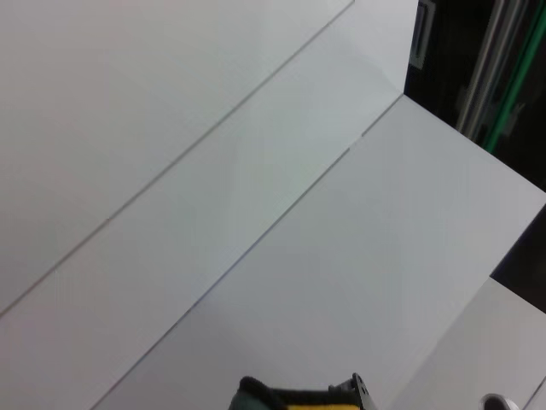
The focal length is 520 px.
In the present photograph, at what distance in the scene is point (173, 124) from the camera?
0.68 metres

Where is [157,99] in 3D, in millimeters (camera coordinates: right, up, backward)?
(-135, 132, -639)

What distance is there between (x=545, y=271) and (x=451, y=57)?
1.22 m

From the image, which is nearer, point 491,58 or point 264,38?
point 264,38

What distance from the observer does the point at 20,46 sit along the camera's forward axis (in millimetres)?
465

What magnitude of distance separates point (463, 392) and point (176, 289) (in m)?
0.95

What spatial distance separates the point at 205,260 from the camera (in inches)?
36.51

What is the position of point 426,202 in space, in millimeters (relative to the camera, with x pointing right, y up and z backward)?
(333, 11, -1089)

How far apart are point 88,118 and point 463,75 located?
8.853 ft

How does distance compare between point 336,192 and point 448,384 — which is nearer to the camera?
point 336,192

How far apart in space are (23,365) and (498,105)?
2.69 meters

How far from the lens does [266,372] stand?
0.95 metres

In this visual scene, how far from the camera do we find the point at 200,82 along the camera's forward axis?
68.2cm

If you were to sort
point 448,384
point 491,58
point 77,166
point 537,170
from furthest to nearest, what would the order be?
1. point 537,170
2. point 491,58
3. point 448,384
4. point 77,166

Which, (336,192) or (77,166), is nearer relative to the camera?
(77,166)

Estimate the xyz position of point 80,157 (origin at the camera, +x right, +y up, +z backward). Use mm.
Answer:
(-206, 55, -577)

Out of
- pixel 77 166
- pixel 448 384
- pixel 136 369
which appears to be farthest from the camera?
pixel 448 384

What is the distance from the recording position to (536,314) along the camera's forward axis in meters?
1.53

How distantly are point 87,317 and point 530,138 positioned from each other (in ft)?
9.63

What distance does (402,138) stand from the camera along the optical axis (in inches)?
44.72

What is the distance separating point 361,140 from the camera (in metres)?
1.12

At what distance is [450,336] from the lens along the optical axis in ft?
4.88

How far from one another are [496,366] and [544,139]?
202.5cm
